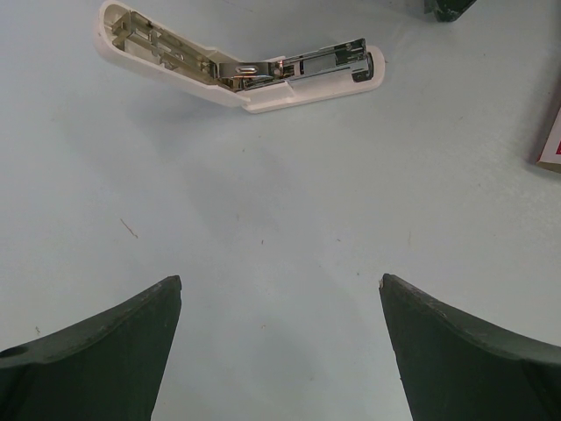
Query: Could you estimate how far the spot at pixel (25, 115) is from the camera, in mm?
Result: 341 mm.
Query: From this vantage point, how far off is the spot at pixel (450, 160), in mm?
Result: 216 mm.
Query: farther from camera: the spot at pixel (534, 289) or the spot at pixel (308, 338)?
Result: The spot at pixel (308, 338).
Query: what is distance between the spot at pixel (308, 338) and the spot at pixel (249, 157)
I need it in mm.
Result: 140 mm.
Query: Could you estimate how far the spot at pixel (249, 157) is from the camera, in mm?
Result: 261 mm.
Query: Distance from the spot at pixel (455, 106) to the spot at pixel (450, 160), in mm?
Result: 35 mm.
Query: Please tell me whether the spot at pixel (455, 106) or the spot at pixel (216, 167) is farther from the camera.
Result: The spot at pixel (216, 167).
Query: Now find how far the spot at pixel (216, 167) is from the spot at pixel (534, 289). I need it in mm.
Result: 228 mm.
